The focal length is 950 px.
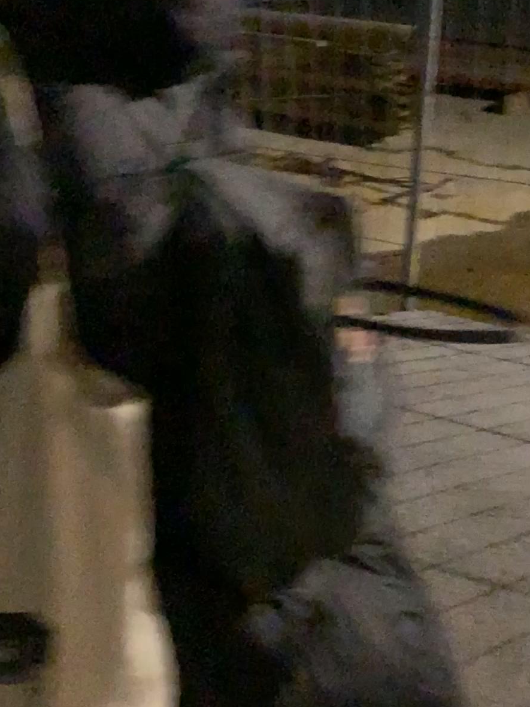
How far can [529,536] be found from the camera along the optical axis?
2240 mm

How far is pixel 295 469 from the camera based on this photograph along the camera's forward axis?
2.81 ft

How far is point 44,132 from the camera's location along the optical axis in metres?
0.70

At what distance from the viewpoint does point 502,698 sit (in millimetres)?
1783

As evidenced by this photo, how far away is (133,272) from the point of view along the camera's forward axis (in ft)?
2.46

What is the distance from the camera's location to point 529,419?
8.98 feet

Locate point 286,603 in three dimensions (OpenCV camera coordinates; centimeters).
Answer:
(2, 24, 91)

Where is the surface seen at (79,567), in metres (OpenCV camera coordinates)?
(-0.14, 0.16, 0.72)

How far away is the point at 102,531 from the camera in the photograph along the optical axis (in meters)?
0.73

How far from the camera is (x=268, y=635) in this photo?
902 mm

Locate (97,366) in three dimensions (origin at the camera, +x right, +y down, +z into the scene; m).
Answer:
(-0.13, 0.01, 0.74)

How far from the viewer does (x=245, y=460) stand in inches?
32.8
